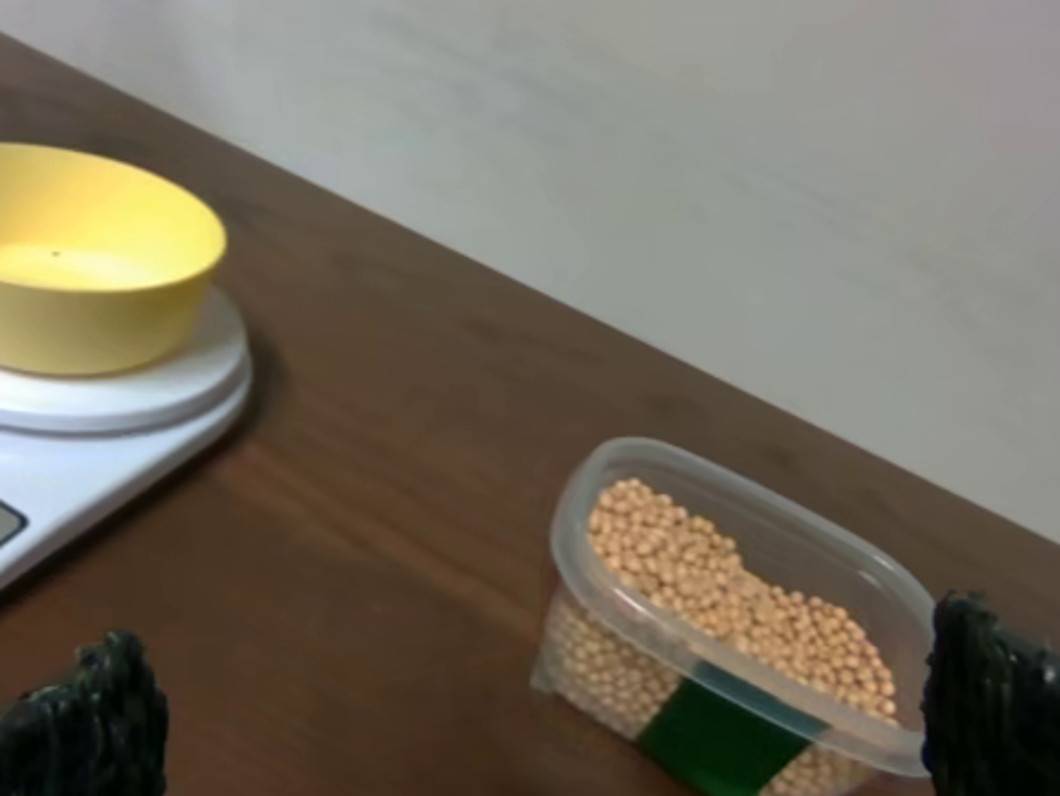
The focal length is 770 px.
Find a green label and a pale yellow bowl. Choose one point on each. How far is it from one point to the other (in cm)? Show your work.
Green label: pixel (723, 749), depth ≈ 26.6 cm
Pale yellow bowl: pixel (58, 250), depth ≈ 34.1 cm
Difference in the image plane ≈ 33.5 cm
Depth difference = 34.1 − 26.6 = 7.5 cm
Total distance = √(difference in the image plane² + depth difference²) = √(33.5² + 7.5²) = 34.3 cm
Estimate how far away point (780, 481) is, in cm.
50.6
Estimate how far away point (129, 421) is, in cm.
29.6
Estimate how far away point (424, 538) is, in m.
0.35
